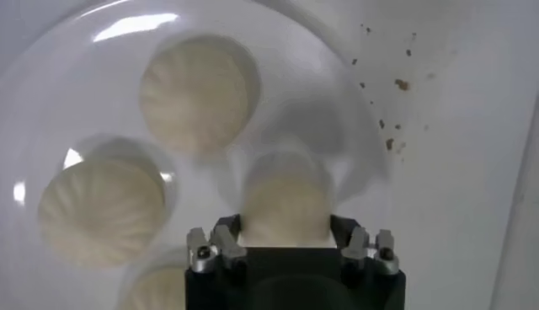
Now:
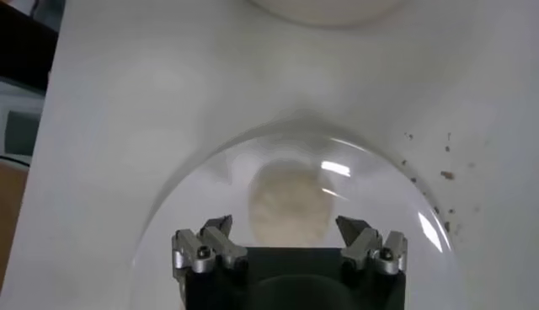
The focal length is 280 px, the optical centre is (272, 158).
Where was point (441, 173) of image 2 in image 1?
[396, 81]
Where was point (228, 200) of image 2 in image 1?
[120, 83]
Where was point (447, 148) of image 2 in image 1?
[408, 52]
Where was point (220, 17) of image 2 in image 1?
out of view
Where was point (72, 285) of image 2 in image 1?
out of view
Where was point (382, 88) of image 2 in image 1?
out of view
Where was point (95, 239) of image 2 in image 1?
out of view
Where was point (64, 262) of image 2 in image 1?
out of view
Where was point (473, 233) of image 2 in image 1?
[417, 154]
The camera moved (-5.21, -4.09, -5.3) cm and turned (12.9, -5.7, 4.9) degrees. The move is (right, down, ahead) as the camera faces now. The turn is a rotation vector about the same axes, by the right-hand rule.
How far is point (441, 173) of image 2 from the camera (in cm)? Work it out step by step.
Same point in image 1: (396, 81)
Lens distortion: small
Without the rotation = (396, 81) rotated by (-12.9, 5.7, -4.9) degrees = (421, 132)
Parallax in y = 132 - 173 = -41 px
Pixels from centre = 132 - 158 = -26 px
Depth = (focal length · move down - pixels from centre · move ahead) / parallax = (280 · (-4.09) - (-26) · (-5.3)) / (-41) = (-1145.2 - 137.8) / (-41) = -1283 / (-41) = 31.3 cm
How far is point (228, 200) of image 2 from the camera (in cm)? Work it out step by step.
Same point in image 1: (120, 83)
Lens distortion: small
Without the rotation = (120, 83) rotated by (-12.9, 5.7, -4.9) degrees = (155, 161)
Parallax in x = 155 - 228 = -73 px
Pixels from centre = 155 - 272 = -117 px
Depth = (focal length · move right - pixels from centre · move ahead) / parallax = (280 · (-5.21) - (-117) · (-5.3)) / (-73) = (-1458.8 - 620.1) / (-73) = -2078.9 / (-73) = 28.5 cm
